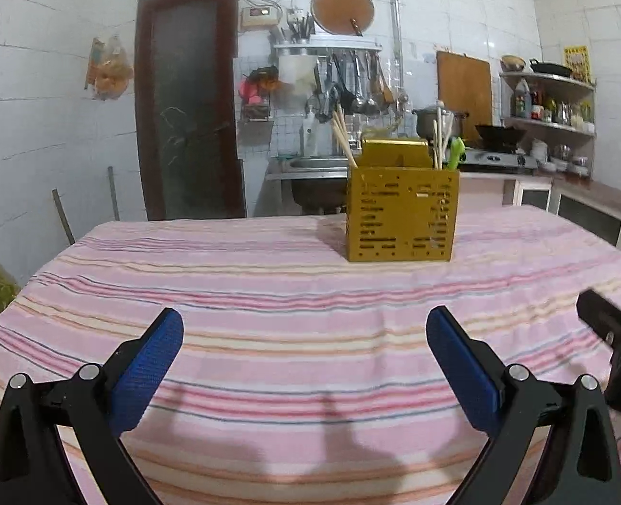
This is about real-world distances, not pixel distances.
A straight line from pixel (67,115) to pixel (449,74) would be 220.8 cm long.
The camera is separated from pixel (324,295) by 32.4 cm.
Along the camera's viewing axis, pixel (67,115) is 101.2 cm out.
Straight-line distance, pixel (184,144) to pixel (324,295): 157.4 cm.
The Euclidean distance from pixel (421,358) to pixel (159,240) measures 43.3 cm.
For pixel (449,74) versus pixel (159,240), the deeper object is pixel (449,74).
Of pixel (184,144) and pixel (90,251), the lower depth value goes to pixel (90,251).
